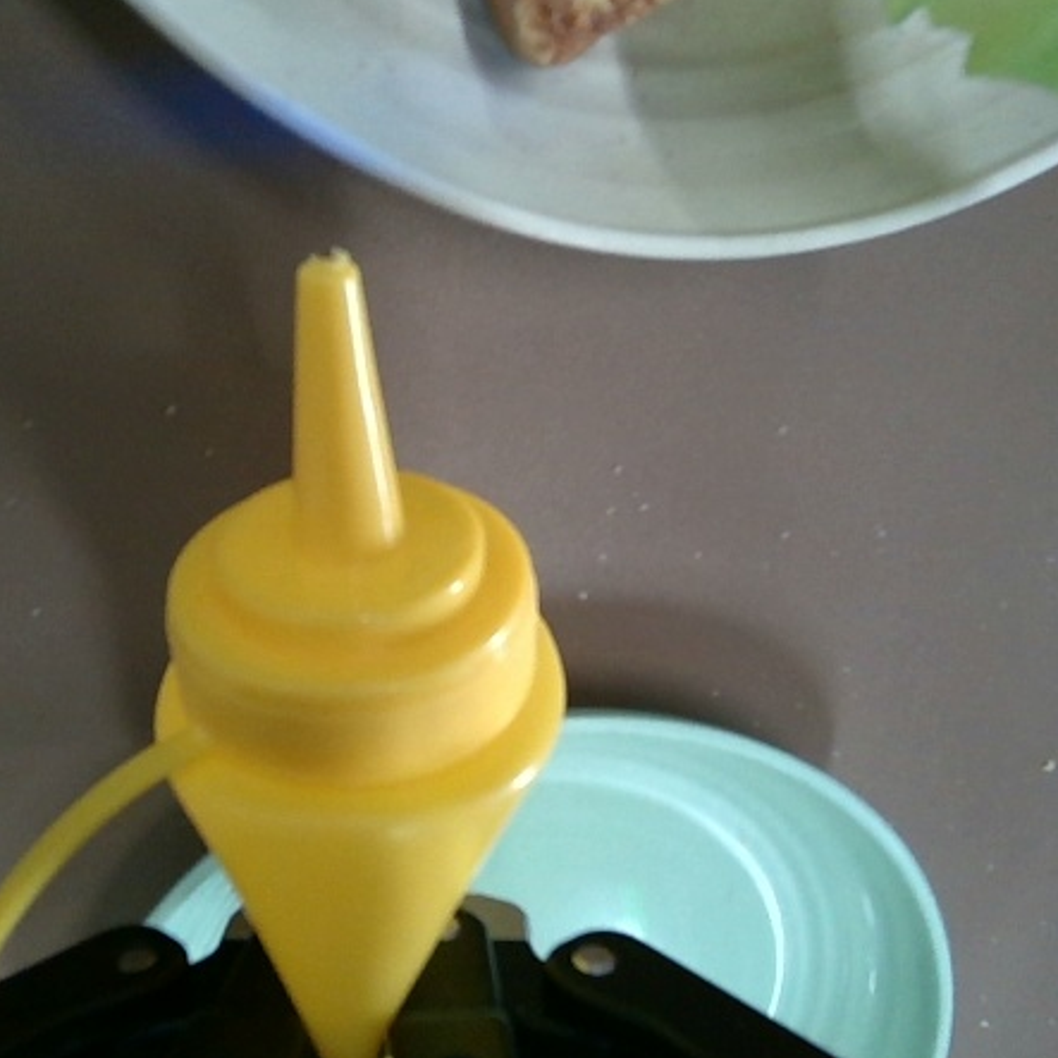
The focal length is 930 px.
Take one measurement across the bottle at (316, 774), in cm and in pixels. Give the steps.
True span ≈ 4.0 cm
Edge pixels: (160, 696), (484, 859)
Span in the image = √((484 - 160)² + (859 - 696)²) = 363 px
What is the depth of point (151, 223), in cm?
13.1
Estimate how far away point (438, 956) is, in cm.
11.2
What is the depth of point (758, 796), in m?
0.212
